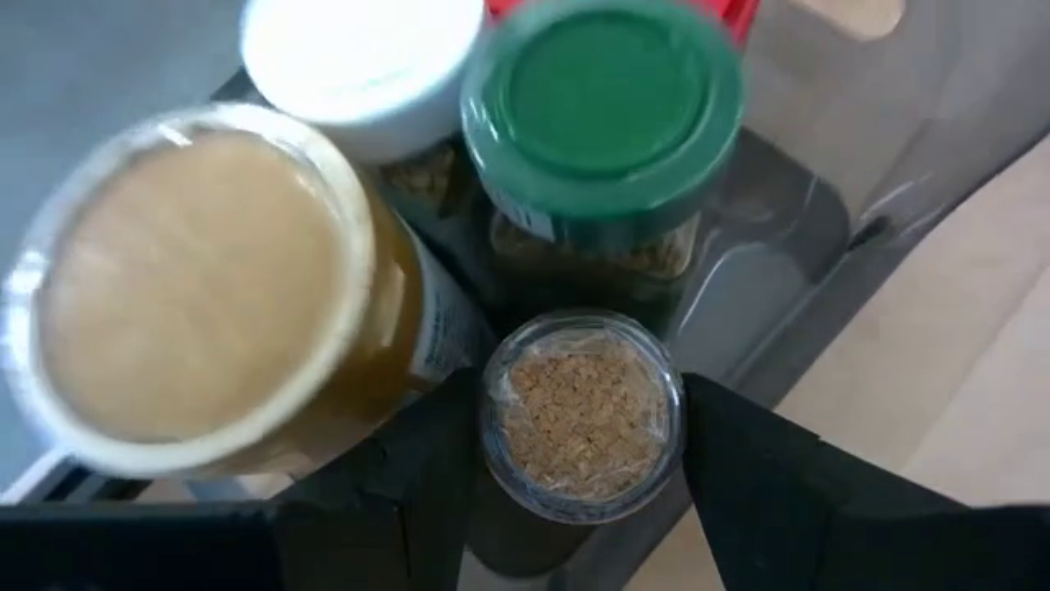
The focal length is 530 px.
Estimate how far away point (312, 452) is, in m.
0.09
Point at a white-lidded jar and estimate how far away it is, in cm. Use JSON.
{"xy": [363, 59], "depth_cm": 8.9}
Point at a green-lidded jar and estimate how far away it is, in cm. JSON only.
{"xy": [599, 114], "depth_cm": 8.2}
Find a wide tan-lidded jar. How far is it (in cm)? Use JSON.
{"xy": [187, 288], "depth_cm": 8.1}
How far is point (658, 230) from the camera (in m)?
0.09
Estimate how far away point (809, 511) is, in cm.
6.1
